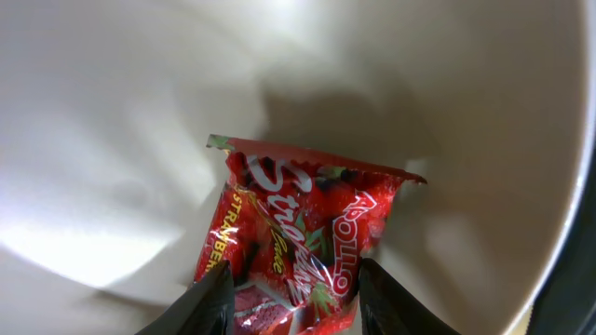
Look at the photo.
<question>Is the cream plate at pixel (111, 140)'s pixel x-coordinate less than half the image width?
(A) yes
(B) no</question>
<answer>(A) yes</answer>
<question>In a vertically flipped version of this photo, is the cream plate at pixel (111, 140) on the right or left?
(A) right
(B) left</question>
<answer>(B) left</answer>
